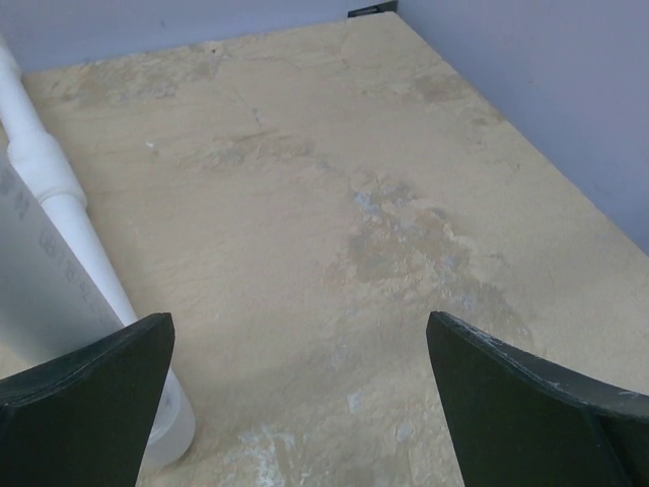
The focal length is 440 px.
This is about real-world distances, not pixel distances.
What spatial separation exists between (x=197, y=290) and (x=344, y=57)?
28.4 centimetres

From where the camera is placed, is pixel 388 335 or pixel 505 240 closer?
pixel 388 335

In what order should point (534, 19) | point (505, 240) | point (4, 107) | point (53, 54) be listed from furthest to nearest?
point (53, 54), point (534, 19), point (4, 107), point (505, 240)

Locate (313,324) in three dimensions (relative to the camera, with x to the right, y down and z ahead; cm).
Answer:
(-0.6, 4.5, 24.8)

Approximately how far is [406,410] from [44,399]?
7.22 inches

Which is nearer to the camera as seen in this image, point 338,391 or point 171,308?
point 338,391

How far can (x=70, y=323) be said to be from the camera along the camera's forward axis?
104 mm

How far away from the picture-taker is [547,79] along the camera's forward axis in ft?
1.161

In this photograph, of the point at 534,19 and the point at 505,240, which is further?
the point at 534,19

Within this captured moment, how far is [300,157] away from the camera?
1.099 ft

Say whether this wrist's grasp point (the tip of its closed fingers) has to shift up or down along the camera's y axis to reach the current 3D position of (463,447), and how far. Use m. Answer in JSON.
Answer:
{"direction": "down", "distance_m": 0.023}

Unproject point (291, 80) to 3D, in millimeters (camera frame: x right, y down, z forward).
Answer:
(-30, -147, 400)

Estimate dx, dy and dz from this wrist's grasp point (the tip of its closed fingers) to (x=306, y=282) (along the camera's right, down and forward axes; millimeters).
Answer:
(-2, -5, 118)

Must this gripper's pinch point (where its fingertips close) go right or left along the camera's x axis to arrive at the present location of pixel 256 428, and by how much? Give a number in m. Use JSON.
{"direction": "left", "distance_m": 0.024}

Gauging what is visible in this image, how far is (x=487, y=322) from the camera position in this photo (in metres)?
0.255

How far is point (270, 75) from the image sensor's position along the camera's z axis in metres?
0.405

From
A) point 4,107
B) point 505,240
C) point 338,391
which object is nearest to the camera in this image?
point 338,391

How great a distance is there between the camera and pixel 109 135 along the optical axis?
0.343 metres

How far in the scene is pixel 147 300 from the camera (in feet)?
0.828

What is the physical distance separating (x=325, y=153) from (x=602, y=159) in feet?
0.661

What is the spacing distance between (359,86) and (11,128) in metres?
0.278

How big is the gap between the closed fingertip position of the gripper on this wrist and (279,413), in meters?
0.090

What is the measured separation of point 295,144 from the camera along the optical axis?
0.345 metres

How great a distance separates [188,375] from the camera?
226mm

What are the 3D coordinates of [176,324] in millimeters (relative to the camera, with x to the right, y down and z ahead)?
(-83, 45, 244)

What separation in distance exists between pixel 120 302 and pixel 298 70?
0.281 m

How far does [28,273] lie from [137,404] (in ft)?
0.151
